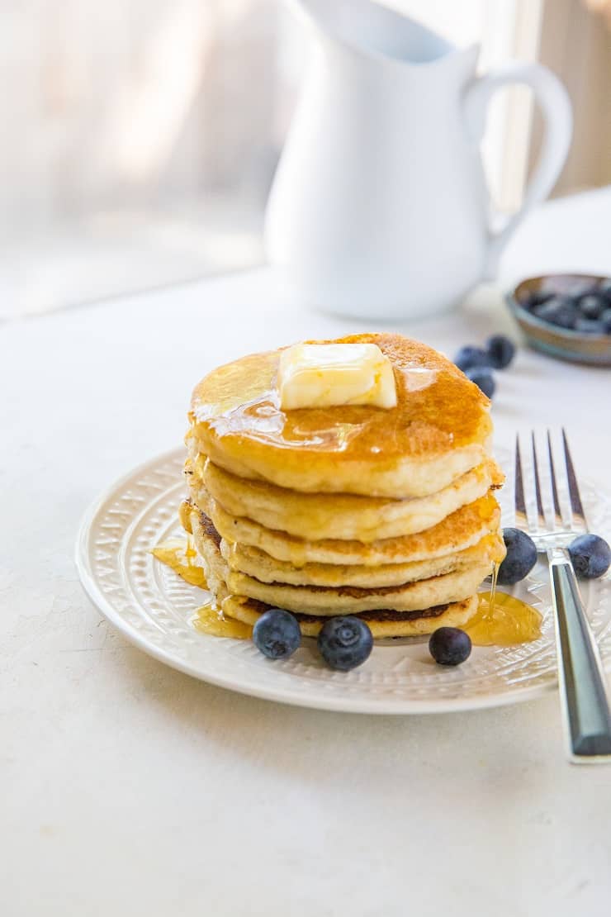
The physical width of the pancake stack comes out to 10.2cm.
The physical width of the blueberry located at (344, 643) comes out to 1.7cm.
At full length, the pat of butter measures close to 3.8cm.
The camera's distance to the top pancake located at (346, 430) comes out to 51.4cm.
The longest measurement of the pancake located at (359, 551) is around 10.2cm.
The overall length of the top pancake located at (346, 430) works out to 9.6cm.
